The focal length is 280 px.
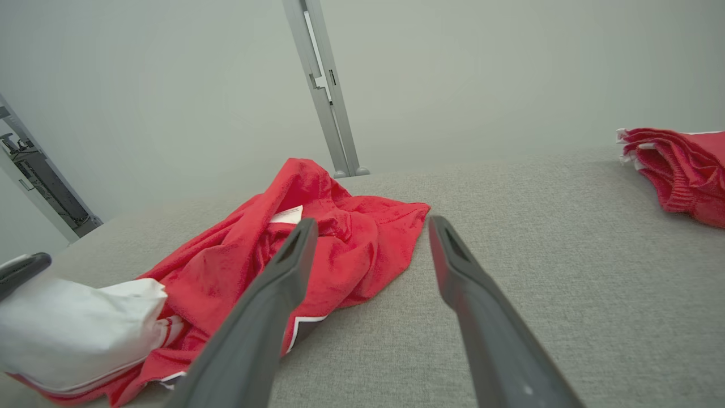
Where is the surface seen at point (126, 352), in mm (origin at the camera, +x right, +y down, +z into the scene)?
(-166, 106, 190)

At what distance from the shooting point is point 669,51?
0.549 metres

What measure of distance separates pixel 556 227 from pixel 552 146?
547mm

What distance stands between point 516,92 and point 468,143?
0.501 feet

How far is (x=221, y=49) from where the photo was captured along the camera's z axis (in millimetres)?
669

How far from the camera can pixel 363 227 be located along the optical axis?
24.2cm

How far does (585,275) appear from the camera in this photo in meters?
0.205

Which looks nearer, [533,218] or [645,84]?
[533,218]

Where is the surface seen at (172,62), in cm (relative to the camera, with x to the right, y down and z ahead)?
(-48.4, -36.2, 69.8)

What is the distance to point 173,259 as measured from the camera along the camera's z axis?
0.830 ft

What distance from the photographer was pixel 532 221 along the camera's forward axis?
0.266 metres

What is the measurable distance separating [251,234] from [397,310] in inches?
4.96

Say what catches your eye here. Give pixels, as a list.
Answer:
- garment (318, 249)

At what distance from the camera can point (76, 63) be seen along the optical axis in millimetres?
724

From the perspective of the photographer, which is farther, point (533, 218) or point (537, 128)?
point (537, 128)

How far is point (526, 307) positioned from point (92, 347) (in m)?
0.301

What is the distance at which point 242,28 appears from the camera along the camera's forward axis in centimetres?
63.8
